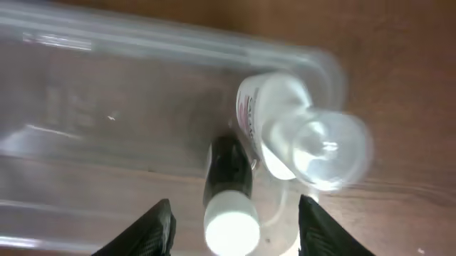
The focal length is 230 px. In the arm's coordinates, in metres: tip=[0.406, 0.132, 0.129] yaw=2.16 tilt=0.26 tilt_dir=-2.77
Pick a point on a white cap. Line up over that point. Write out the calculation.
White cap: pixel (232, 229)
Going straight down, the gripper lands at: (220, 158)
Gap right in the image: about 0.005 m
Gap up in the image: about -0.024 m
Image right, in the arm's axes = (cos(yaw), sin(yaw)) = (cos(2.16), sin(2.16)) = (-0.556, 0.831)
Image up, in the arm's axes = (-sin(yaw), cos(yaw)) = (-0.831, -0.556)
Move = gap right * image right + gap up * image up = 0.005 * (-0.556, 0.831) + (-0.024) * (-0.831, -0.556) = (0.017, 0.017) m
Goal = tip + move = (0.406, 0.132) + (0.017, 0.017) = (0.423, 0.149) m
Length of the move = sqrt(0.017^2 + 0.017^2) = 0.024 m
Lined up before moving (within 0.02 m)? 0.024 >= 0.02, so no
